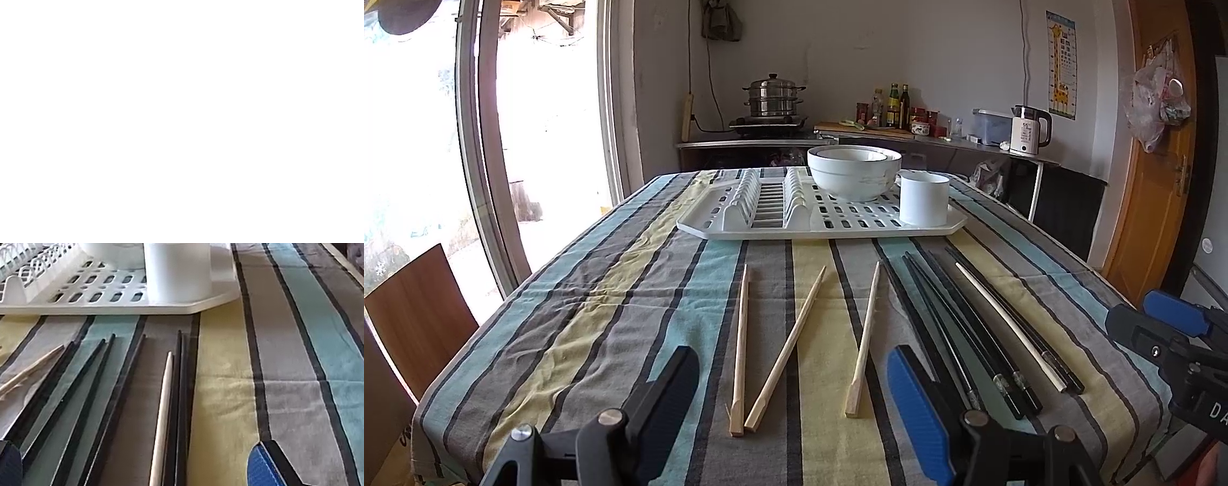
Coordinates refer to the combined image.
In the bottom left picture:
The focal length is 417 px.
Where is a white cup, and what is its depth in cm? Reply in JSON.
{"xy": [179, 263], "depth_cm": 39.1}
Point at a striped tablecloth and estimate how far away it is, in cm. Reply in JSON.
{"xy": [337, 362], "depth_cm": 31.5}
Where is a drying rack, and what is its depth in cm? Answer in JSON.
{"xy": [68, 302], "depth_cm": 43.9}
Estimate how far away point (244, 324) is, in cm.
38.6
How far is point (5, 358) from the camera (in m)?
0.354
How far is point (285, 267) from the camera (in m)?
0.532
